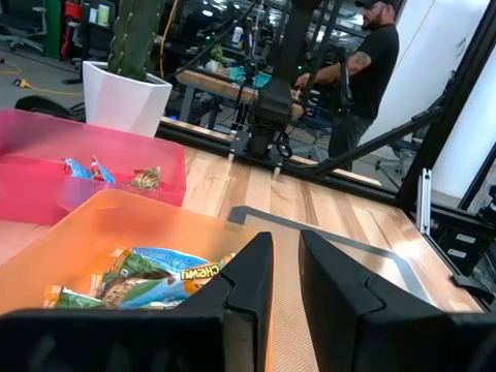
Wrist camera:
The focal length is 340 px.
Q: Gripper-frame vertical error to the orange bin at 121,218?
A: Down 9.6 centimetres
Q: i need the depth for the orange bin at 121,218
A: 35.7 centimetres
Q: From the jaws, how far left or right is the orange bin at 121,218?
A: Left 15.7 centimetres
